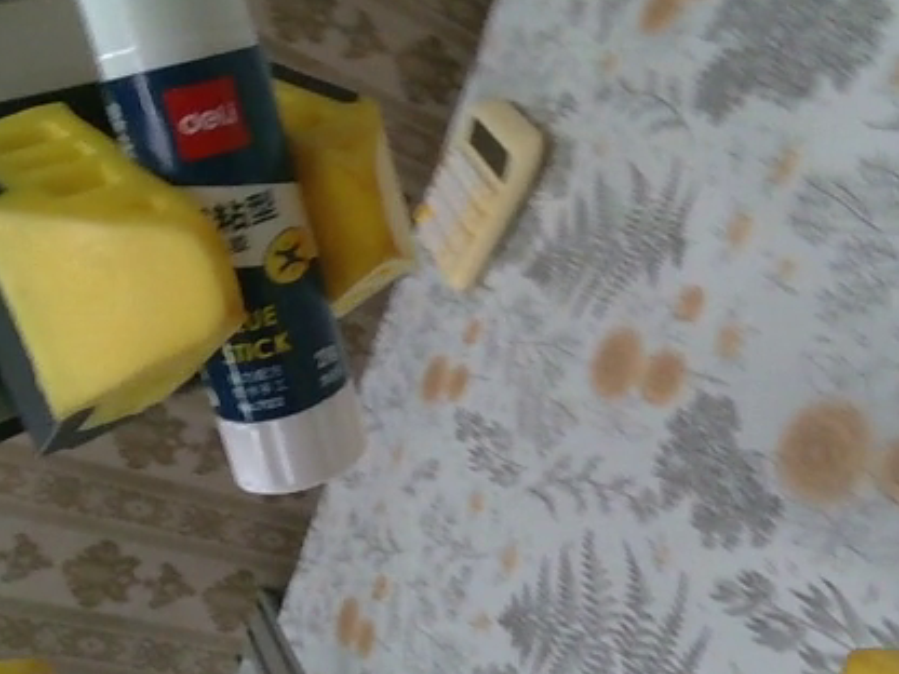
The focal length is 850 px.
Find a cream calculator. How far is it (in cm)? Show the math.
Position in the image: (491, 158)
Edges: (435, 259), (518, 113)
Apparent size = √((518 - 435)² + (259 - 113)²) = 168 px
Real size ≈ 12.6 cm
Distance = focal length · real size / apparent size = 850 · 12.6 / 168 = 63.8 cm
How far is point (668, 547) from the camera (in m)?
0.389
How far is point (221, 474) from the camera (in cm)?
82.6
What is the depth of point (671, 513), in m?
0.394
